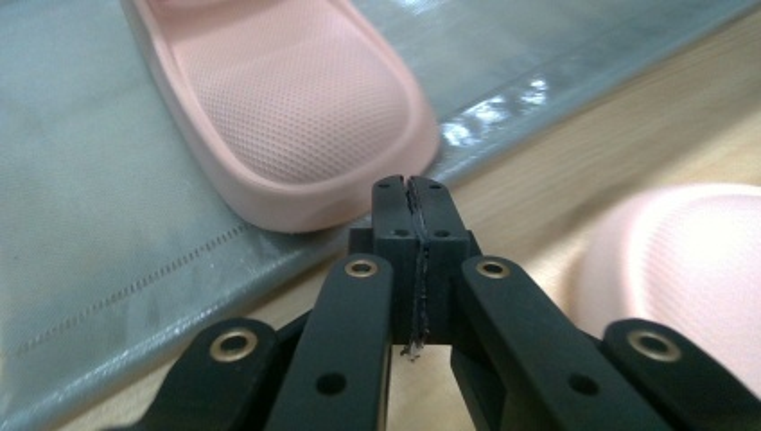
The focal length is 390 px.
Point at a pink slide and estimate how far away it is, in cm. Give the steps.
Location: (297, 103)
Edges: (184, 137), (378, 36)
Size in the image = sqrt((378 - 184)^2 + (137 - 36)^2) = 219 px
Physical size: about 8.5 cm
Distance from the camera = focal length * physical size / size in the image = 390 * 8.5 / 219 = 15.1 cm
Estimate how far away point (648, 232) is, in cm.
11.3
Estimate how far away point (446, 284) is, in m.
0.083
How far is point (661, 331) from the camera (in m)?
0.062
